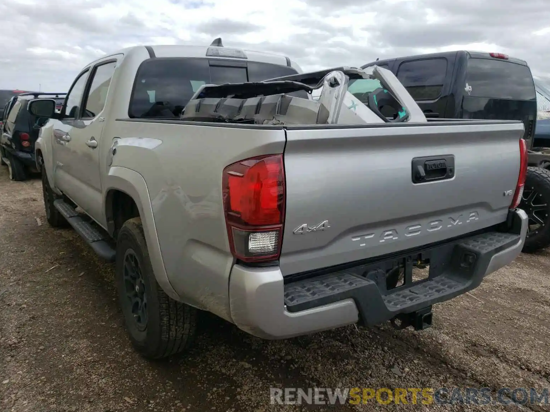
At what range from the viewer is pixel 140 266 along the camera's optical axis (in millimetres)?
2532

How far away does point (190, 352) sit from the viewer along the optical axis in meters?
2.83

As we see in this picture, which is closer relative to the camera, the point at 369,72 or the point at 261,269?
the point at 261,269

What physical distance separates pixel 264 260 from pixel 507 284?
3.13 m

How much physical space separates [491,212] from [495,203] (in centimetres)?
6

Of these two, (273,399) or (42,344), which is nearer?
(273,399)

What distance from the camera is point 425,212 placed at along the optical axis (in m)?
2.25

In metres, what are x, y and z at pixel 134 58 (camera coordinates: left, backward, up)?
(1.04, -3.28, 1.10)

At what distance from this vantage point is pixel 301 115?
2574 mm

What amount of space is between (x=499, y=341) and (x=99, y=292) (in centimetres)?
314

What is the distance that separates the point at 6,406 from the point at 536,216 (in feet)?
17.0

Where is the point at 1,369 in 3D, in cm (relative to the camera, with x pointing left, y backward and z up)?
(165, -267, -99)

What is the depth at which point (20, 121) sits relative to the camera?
928 cm

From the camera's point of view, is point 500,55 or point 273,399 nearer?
point 273,399

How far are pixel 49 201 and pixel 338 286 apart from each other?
4942 millimetres

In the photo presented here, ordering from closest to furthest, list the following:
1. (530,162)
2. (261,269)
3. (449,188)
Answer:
1. (261,269)
2. (449,188)
3. (530,162)

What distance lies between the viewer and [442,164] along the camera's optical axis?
2.25 m

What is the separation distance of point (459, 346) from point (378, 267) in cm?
116

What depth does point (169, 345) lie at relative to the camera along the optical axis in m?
2.50

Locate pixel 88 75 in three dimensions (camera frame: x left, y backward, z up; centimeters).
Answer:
(176, -417, 124)

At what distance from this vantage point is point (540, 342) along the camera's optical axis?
2.98 metres

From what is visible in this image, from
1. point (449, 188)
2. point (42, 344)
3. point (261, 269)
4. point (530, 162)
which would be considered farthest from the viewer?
point (530, 162)

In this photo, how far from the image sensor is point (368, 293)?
6.48ft
